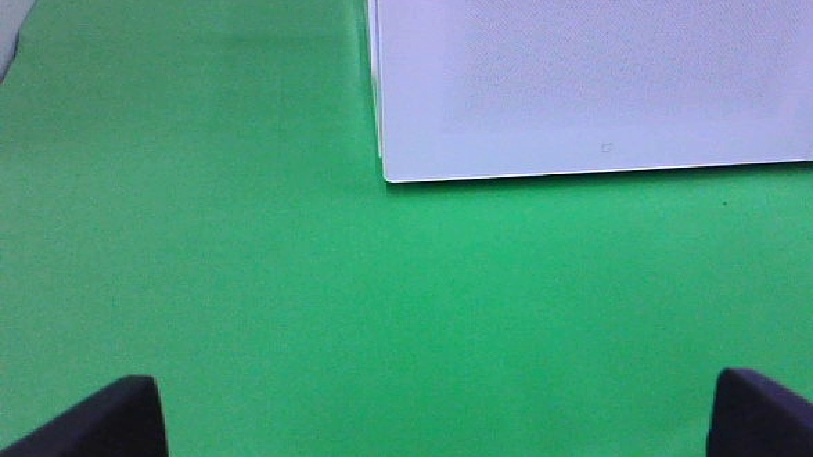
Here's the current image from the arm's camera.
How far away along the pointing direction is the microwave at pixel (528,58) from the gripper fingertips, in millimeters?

352 millimeters.

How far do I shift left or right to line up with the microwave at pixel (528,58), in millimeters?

Just about 61 millimeters to the right.

